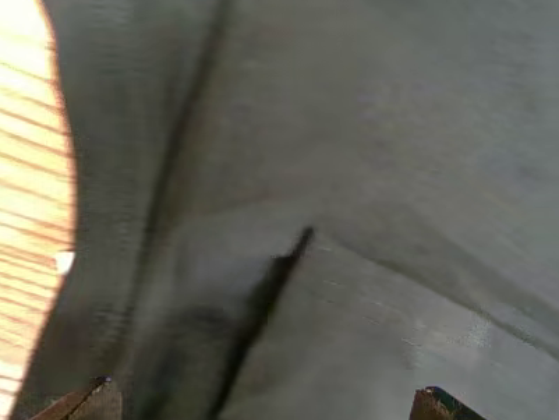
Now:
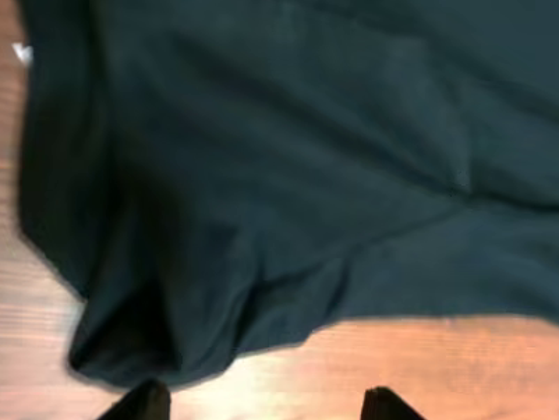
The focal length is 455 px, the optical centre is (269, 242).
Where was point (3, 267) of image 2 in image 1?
out of view
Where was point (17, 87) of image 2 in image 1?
[57, 285]
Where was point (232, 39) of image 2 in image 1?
[315, 260]
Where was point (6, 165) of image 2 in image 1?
[15, 373]
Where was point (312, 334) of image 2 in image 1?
out of view
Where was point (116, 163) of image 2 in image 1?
[149, 387]
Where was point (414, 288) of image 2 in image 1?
out of view
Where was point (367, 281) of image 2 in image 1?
out of view
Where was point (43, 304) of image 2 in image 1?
out of view
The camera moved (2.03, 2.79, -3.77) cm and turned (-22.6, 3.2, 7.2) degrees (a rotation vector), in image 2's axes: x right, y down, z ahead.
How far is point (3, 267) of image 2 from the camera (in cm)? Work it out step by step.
Same point in image 1: out of view, so can't triangulate
Estimated depth ≈ 22.1 cm
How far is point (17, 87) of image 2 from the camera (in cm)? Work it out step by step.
Same point in image 1: (57, 285)
Lens distortion: small
Without the rotation = (57, 285) rotated by (22.6, -3.2, -7.2) degrees = (14, 131)
Parallax in y = 131 - 87 = 44 px
Pixels from centre = 131 - 242 = -111 px
Depth = (focal length * move down - pixels from centre * move ahead) / parallax = (455 * 2.79 - (-111) * (-3.77)) / 44 = (1269.45 - 418.47) / 44 = 850.98 / 44 = 19.3 cm
